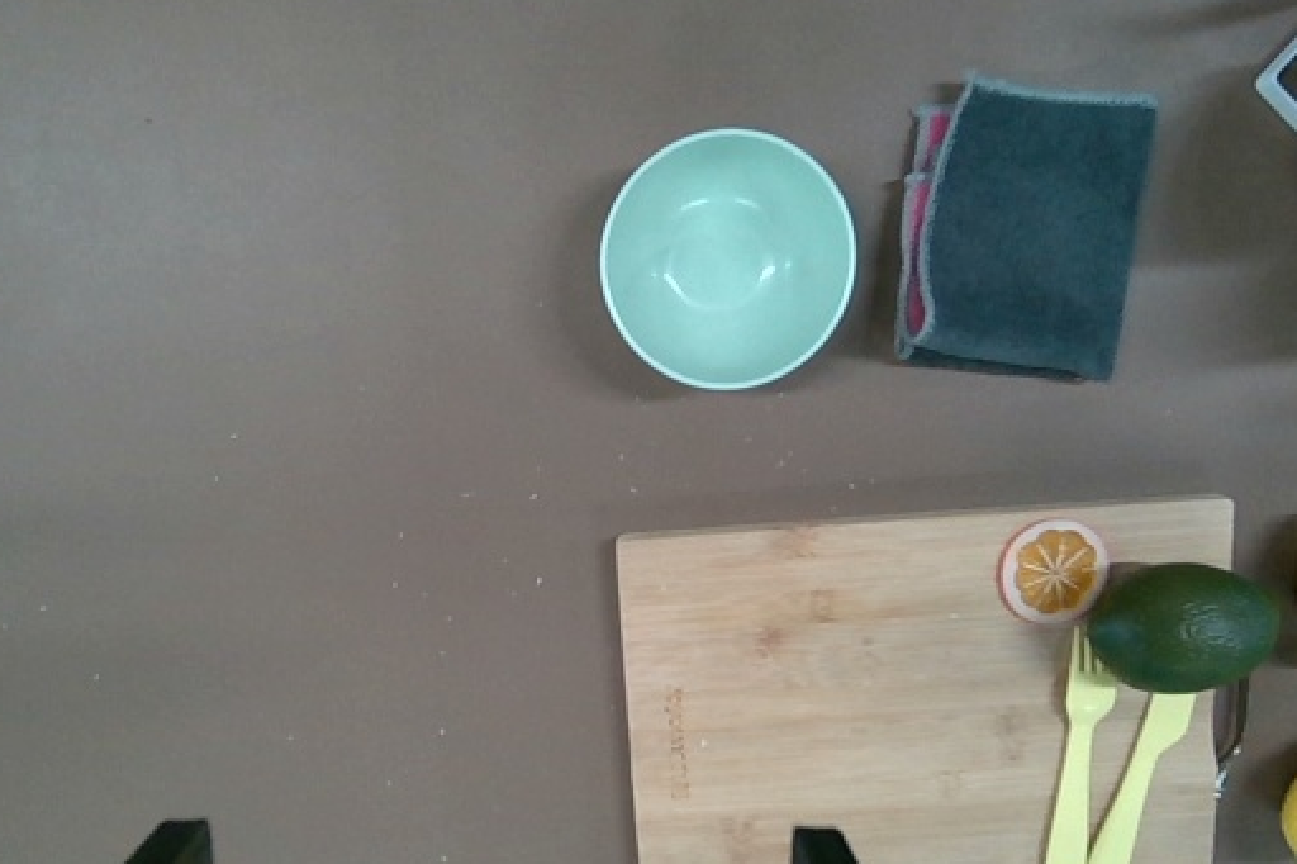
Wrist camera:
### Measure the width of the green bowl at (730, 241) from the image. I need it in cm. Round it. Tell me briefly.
The width of the green bowl at (730, 241) is 12 centimeters.

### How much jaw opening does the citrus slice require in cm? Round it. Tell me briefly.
Measured across, the citrus slice comes to 6 centimeters.

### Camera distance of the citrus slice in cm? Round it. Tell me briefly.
In this image, the depth of the citrus slice is roughly 52 centimeters.

